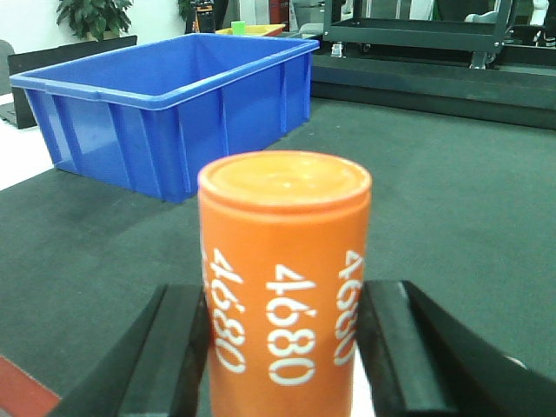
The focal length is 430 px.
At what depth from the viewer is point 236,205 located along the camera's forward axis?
9.0 cm

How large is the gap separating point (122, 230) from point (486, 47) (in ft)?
4.144

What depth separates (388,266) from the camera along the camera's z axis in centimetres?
52.6

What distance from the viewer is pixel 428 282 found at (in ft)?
1.633

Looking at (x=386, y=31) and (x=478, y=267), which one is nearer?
(x=478, y=267)

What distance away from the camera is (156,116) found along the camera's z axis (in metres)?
0.588

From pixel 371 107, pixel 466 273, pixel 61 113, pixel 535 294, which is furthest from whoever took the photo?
pixel 371 107

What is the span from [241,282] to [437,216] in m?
0.563

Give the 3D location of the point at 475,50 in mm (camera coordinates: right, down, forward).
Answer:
(630, -454, 1389)

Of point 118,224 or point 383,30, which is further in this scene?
point 383,30

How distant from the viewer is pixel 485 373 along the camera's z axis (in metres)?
0.072

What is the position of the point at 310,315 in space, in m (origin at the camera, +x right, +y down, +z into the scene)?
(0.007, 0.028, 0.096)

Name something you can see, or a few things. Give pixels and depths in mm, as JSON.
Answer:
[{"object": "dark grey conveyor belt", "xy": [435, 191], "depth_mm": 668}, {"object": "orange capacitor", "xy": [285, 260], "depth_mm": 90}]

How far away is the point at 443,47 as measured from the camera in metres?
1.439

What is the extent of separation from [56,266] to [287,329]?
532 millimetres

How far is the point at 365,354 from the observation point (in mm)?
103

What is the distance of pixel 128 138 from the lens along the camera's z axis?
0.633 metres

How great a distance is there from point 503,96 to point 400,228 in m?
0.446
